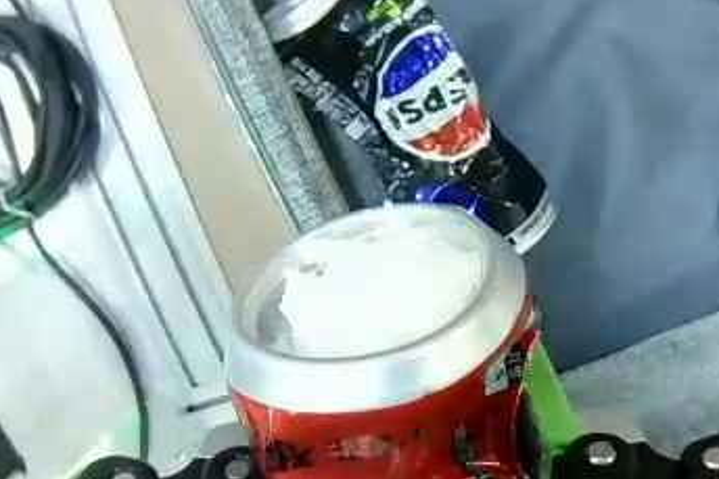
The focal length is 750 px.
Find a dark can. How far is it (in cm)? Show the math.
Pixel: (368, 55)
Endpoints: (365, 151), (473, 82)
Apparent size = sqrt((473 - 365)^2 + (151 - 82)^2) = 128 px
Physical size ≈ 4.6 cm
Depth = focal length * physical size / apparent size = 750 * 4.6 / 128 = 27.0 cm
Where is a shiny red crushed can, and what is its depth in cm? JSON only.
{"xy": [379, 354], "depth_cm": 10.4}
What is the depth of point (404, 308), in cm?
11.3
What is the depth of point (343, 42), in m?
0.256
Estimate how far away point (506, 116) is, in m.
0.305
